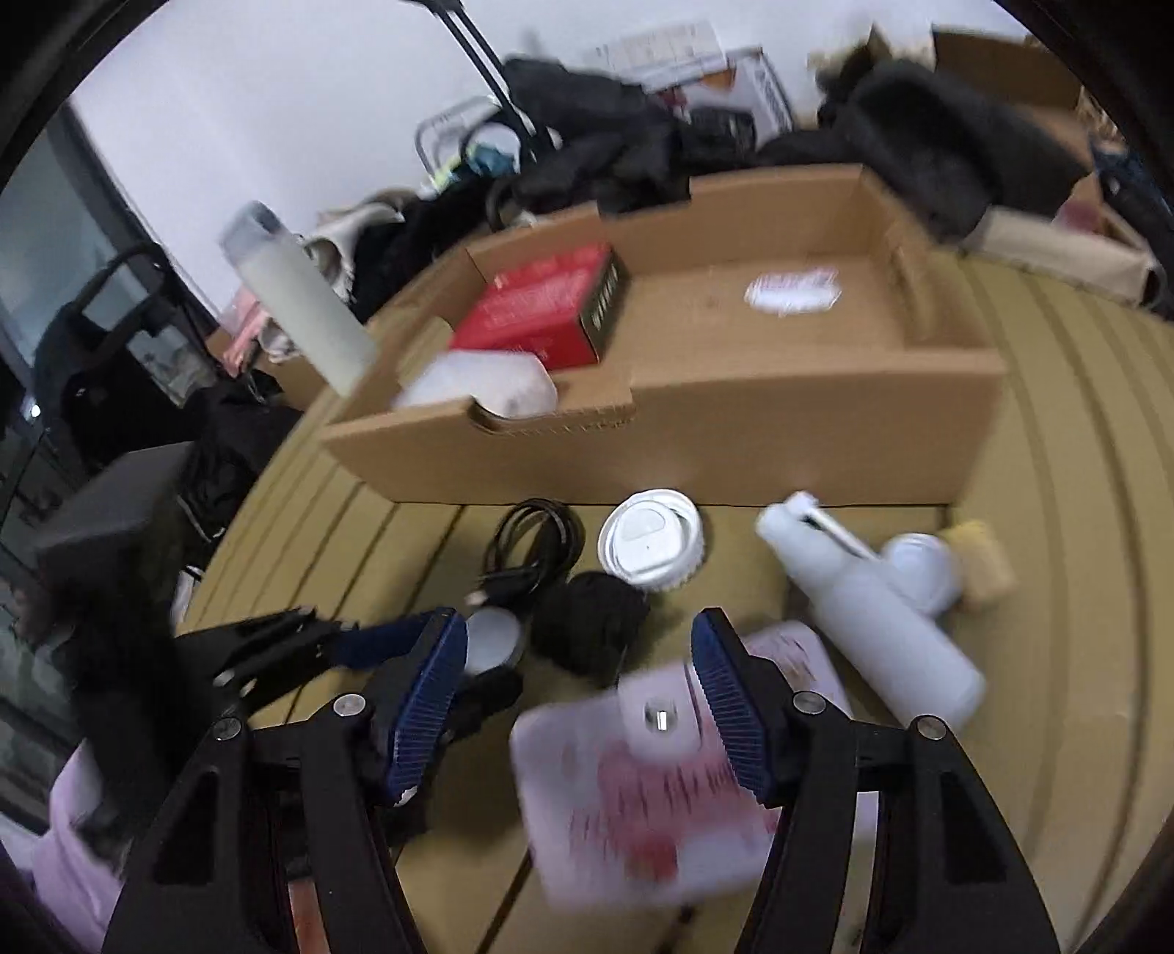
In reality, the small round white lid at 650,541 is 4.0 centimeters wide.
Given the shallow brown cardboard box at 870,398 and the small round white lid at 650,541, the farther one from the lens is the small round white lid.
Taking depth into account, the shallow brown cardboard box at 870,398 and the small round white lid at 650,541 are 9.0 centimeters apart.
